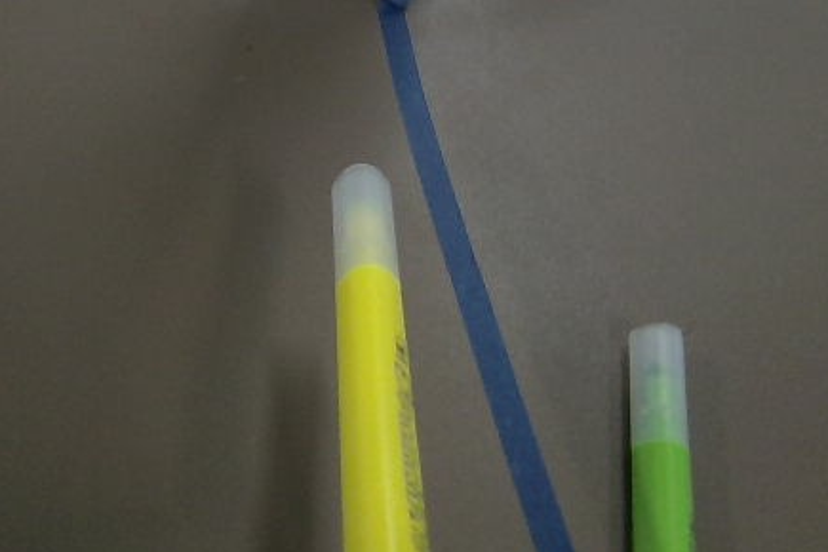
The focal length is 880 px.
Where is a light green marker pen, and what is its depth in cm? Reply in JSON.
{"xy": [663, 503], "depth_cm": 23.3}
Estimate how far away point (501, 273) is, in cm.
28.2
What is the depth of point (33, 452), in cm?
24.6
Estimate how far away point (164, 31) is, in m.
0.336
